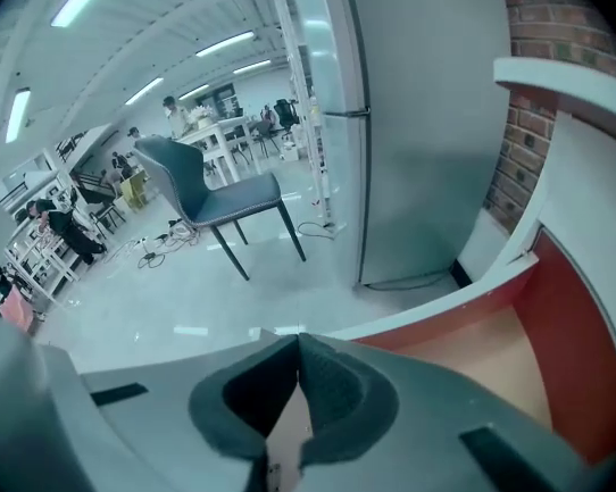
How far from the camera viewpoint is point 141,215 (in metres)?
2.363

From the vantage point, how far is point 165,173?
0.446m

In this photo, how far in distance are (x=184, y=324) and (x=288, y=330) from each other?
0.607 m

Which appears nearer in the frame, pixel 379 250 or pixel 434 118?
pixel 434 118

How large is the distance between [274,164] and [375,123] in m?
2.488

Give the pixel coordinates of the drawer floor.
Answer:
[504, 361]

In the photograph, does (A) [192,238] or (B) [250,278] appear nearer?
(B) [250,278]

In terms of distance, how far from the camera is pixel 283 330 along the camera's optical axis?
70.6cm

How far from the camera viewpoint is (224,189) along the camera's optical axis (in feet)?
2.830

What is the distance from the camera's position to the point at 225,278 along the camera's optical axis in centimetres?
97.1

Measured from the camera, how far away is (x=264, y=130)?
3396 mm

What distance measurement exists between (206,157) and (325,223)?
3.819ft

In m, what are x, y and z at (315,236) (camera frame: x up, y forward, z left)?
(0.060, 1.117, -0.048)

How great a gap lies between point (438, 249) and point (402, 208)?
1.037ft

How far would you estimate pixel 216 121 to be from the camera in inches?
47.75

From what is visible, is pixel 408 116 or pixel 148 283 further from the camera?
pixel 148 283

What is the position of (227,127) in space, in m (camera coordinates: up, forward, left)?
(1.006, 1.202, 0.660)

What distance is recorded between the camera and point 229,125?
3.965 feet
